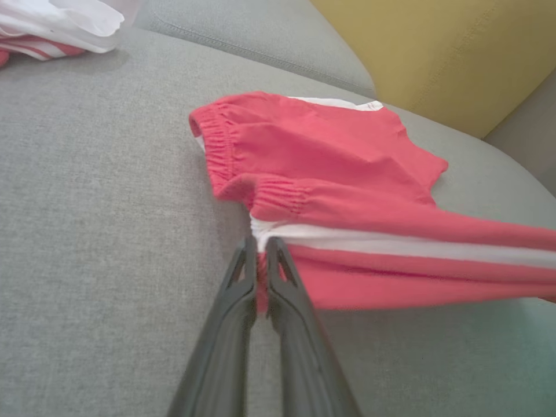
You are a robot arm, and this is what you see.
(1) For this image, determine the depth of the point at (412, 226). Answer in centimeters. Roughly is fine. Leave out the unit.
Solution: 14
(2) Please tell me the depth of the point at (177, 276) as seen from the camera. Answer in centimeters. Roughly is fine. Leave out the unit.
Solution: 16
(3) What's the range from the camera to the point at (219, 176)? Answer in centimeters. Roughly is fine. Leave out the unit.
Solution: 18
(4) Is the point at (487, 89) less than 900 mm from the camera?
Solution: Yep
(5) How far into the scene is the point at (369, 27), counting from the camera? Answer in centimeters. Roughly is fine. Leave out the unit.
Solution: 84
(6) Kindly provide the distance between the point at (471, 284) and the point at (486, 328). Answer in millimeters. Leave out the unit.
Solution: 144
